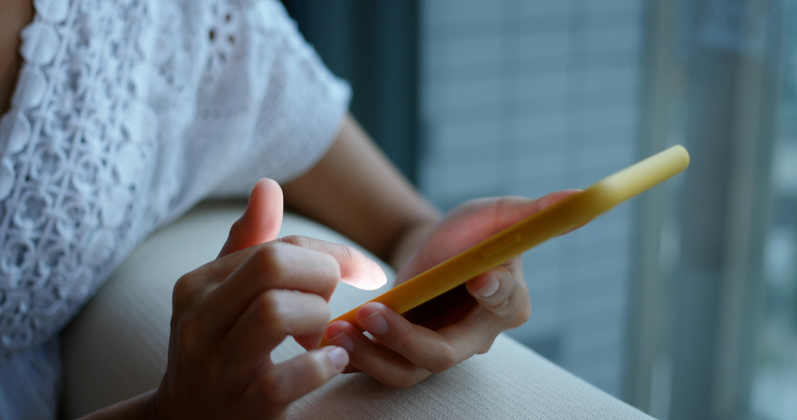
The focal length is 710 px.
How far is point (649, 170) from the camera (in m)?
0.252
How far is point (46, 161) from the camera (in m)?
0.376
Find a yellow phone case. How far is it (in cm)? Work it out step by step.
Position in the image: (531, 232)
Edge pixels: (321, 343), (688, 155)
Size in the image = sqrt((688 - 321)^2 + (343 - 155)^2) = 412 px
Actual size: about 14.8 cm
Depth = focal length * actual size / size in the image = 710 * 14.8 / 412 = 25.5 cm
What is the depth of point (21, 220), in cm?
36.8
